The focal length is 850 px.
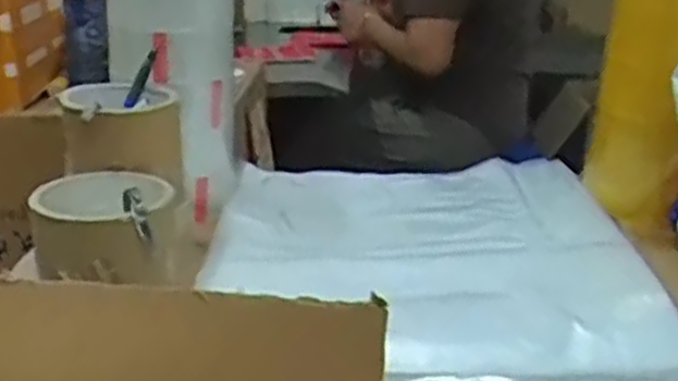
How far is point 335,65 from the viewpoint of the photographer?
1.800 m

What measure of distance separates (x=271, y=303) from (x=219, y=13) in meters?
0.382

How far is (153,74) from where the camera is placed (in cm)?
72.9

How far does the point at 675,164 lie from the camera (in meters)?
0.734

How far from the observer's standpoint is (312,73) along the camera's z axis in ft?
5.995

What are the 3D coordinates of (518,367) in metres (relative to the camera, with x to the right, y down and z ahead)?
(0.116, 0.115, 0.563)

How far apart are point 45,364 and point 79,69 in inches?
35.14

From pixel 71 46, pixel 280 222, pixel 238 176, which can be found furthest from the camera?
pixel 71 46

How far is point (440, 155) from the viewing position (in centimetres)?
175.6

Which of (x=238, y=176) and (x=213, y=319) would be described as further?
(x=238, y=176)

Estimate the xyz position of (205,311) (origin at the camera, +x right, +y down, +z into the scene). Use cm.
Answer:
(-7.1, 6.4, 44.9)

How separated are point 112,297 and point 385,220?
0.378 m

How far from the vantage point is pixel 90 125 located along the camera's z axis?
2.098 ft

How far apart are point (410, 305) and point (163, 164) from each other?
0.227 metres

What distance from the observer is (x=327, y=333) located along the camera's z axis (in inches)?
17.65

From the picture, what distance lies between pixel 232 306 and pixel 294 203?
36.7 centimetres

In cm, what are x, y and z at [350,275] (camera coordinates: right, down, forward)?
(0.9, 6.7, 67.1)

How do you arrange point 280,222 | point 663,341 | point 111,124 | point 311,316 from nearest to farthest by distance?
point 311,316
point 663,341
point 111,124
point 280,222

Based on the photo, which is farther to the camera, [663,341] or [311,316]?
[663,341]

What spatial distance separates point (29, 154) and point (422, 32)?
0.810 m

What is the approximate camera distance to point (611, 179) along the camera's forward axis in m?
0.797

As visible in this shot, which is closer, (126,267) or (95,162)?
(126,267)

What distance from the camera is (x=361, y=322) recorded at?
0.443 m
